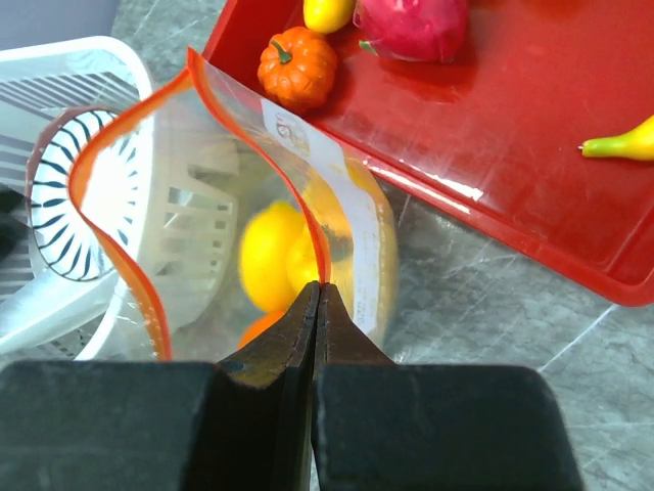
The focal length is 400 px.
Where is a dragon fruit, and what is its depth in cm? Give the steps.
Position in the image: (403, 30)
Opposite edges: (363, 31), (465, 31)
Apparent size = 465 − 363 = 102 px
Actual size ≈ 8.7 cm
Depth = focal length × actual size / apparent size = 400 × 8.7 / 102 = 34.1 cm
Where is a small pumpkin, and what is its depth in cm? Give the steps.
Position in the image: (296, 72)
Opposite edges: (263, 51), (332, 86)
Apparent size = √((332 − 263)² + (86 − 51)²) = 77 px
Actual size ≈ 7.9 cm
Depth = focal length × actual size / apparent size = 400 × 7.9 / 77 = 41.0 cm
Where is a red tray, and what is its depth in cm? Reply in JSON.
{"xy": [480, 135], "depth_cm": 36.4}
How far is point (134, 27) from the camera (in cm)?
55.7
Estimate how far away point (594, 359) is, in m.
0.324
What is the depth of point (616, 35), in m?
0.326
